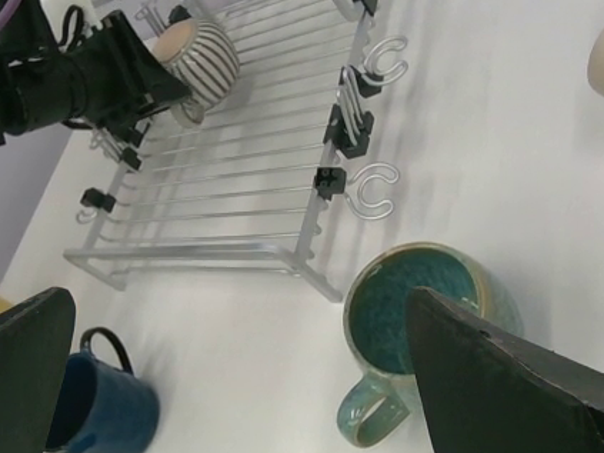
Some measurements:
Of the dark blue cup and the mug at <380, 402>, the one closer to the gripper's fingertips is the mug.
